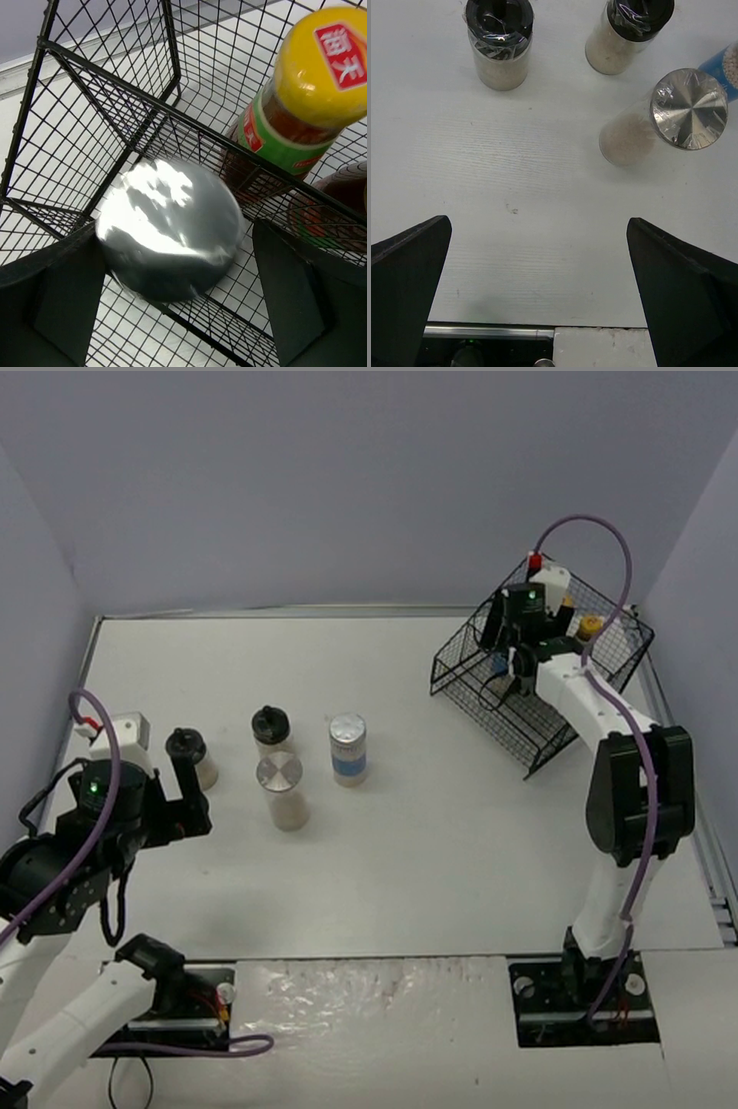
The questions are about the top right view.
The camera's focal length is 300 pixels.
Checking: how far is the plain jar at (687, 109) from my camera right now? 23.7 cm
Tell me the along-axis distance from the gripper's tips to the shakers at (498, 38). 18.4 cm
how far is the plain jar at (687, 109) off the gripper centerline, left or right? right by 11.4 cm
